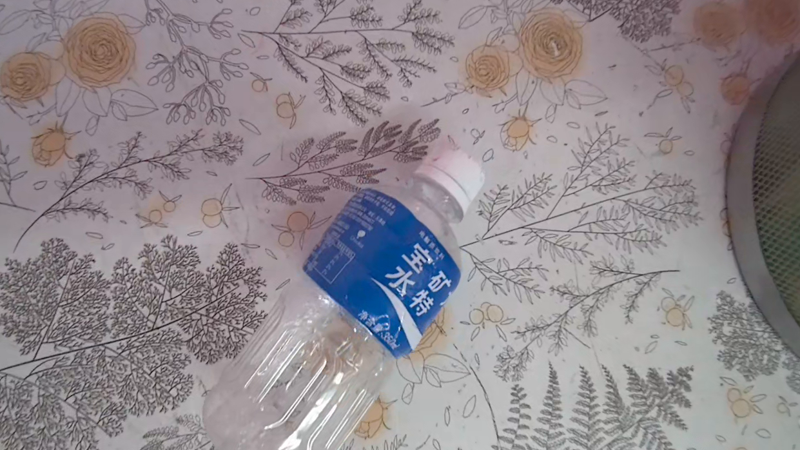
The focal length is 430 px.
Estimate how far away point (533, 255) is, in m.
0.247
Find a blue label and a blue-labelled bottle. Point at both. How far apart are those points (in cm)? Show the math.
Blue label: pixel (381, 263), depth: about 17.7 cm
Blue-labelled bottle: pixel (291, 400), depth: about 23.1 cm
Difference across the image: about 8.2 cm
Depth difference = 23.1 - 17.7 = 5.4 cm
Distance = sqrt(difference across the image^2 + depth difference^2) = sqrt(8.2^2 + 5.4^2) = 9.8 cm
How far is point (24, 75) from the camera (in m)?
0.240
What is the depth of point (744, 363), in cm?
24.8
